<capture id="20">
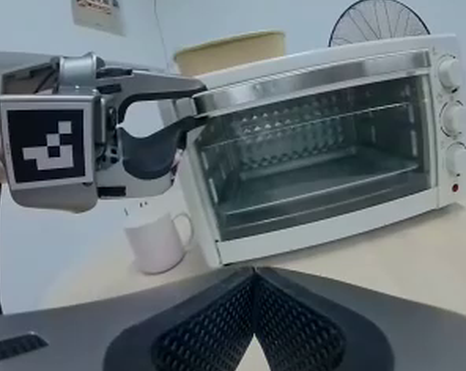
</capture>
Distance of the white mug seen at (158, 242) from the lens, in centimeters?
37.7 cm
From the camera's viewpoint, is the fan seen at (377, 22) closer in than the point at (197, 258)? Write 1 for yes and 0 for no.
0
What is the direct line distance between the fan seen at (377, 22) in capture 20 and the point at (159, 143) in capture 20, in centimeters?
135.2 cm
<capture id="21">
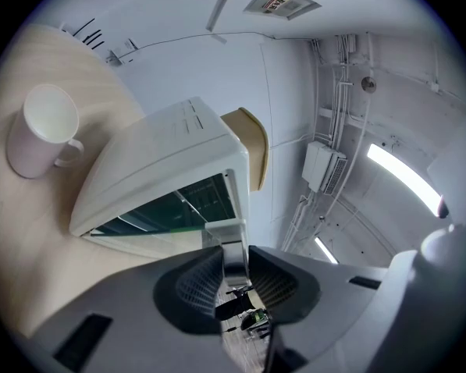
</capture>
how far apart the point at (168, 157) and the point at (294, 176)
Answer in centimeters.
303.1 cm
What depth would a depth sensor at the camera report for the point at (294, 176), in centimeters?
268.1 cm
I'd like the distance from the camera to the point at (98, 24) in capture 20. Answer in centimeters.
112.0 cm
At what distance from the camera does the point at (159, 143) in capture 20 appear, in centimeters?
21.2 cm
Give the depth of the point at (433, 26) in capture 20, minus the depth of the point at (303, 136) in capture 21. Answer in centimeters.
-90.5 cm
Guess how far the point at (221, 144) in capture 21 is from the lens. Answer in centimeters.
9.8 cm
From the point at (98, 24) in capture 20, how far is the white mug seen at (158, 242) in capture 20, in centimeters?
143.4 cm
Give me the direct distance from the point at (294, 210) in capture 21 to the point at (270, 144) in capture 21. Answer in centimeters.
287.1 cm
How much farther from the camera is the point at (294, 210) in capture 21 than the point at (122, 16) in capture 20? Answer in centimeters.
249.3 cm
